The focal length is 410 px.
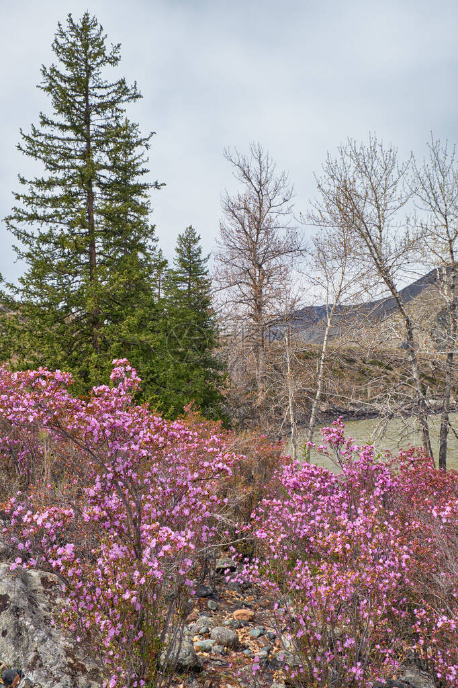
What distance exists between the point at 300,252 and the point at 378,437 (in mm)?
7415

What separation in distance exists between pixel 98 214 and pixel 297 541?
473 inches

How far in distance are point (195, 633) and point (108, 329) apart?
9.34 metres

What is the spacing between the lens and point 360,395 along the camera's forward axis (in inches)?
388

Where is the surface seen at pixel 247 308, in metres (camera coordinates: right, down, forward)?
(0.63, -1.21, 13.95)

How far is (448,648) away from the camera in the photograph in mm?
3188

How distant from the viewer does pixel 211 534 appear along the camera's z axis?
152 inches

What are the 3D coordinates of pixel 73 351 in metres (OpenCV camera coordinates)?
(-4.68, 0.23, 12.25)

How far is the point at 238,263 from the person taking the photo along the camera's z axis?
13.9 meters

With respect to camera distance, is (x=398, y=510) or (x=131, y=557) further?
(x=398, y=510)

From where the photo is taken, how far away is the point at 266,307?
13.6 metres

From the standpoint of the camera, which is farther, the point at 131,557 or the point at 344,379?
the point at 344,379

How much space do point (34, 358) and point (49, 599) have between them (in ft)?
31.3

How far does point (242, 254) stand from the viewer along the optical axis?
13844 mm

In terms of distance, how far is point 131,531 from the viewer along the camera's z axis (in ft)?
9.99

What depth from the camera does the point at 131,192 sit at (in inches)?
565

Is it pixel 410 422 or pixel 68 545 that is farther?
pixel 410 422

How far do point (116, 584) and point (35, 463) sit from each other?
4.02 m

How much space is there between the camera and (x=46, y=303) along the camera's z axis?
12.2 m

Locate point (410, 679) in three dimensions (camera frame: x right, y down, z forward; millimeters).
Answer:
(1560, 2881, 3498)

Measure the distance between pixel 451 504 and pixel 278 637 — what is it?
202cm

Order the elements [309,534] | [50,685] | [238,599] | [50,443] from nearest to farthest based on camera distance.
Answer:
1. [50,685]
2. [309,534]
3. [238,599]
4. [50,443]

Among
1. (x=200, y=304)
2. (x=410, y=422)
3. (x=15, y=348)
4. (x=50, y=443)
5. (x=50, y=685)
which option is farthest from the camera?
(x=200, y=304)
